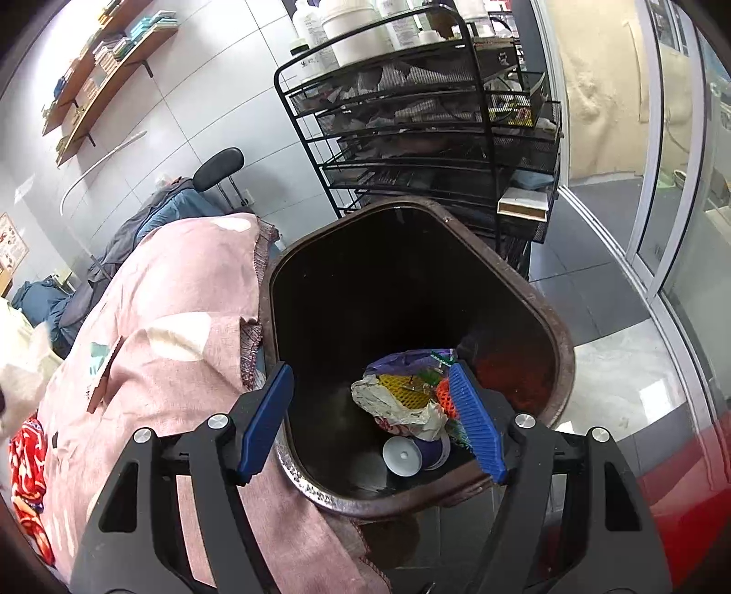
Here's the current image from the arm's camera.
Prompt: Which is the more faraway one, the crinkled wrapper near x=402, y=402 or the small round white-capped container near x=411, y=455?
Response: crinkled wrapper

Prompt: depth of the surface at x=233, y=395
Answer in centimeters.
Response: 17.5

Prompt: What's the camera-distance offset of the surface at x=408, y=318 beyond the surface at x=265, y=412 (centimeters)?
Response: 34.4

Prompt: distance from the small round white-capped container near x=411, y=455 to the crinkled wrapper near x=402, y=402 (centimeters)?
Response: 10.2

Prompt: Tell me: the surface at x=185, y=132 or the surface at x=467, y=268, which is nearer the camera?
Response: surface at x=467, y=268

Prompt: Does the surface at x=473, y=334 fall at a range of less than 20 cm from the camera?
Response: No.

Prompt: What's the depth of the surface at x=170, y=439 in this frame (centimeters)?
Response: 6.6

